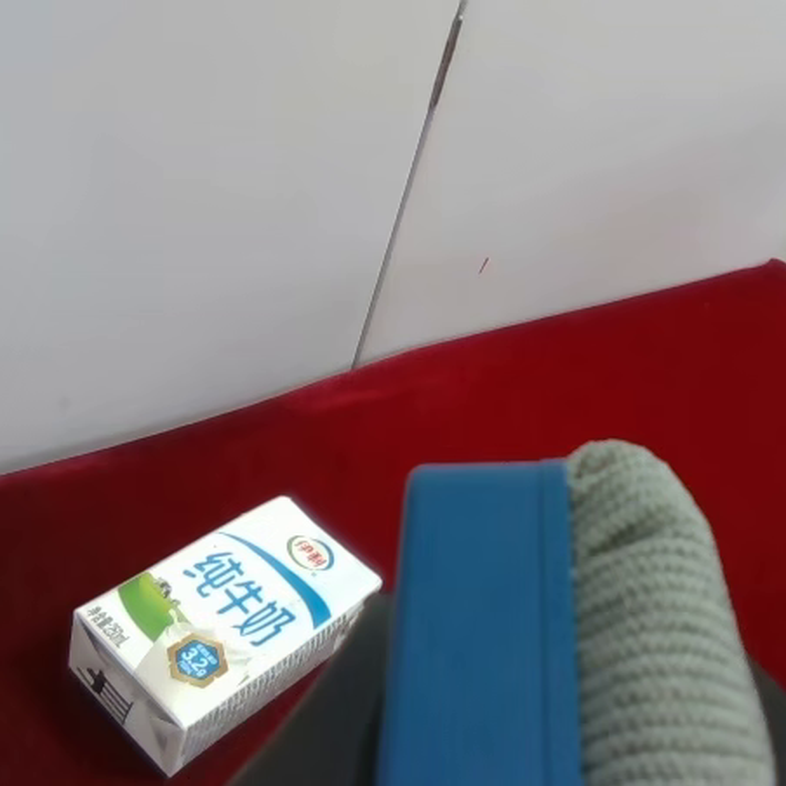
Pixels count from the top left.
Q: If the robot kept only the right half of the image, would the white printed milk carton near (186,647) still be visible?
(1) no (2) yes
A: 1
Q: Drag the white printed milk carton near (186,647) horizontally toward the nearest side edge of the frame. Which of its sides is at the front, right or left?
(1) left (2) right
A: 1
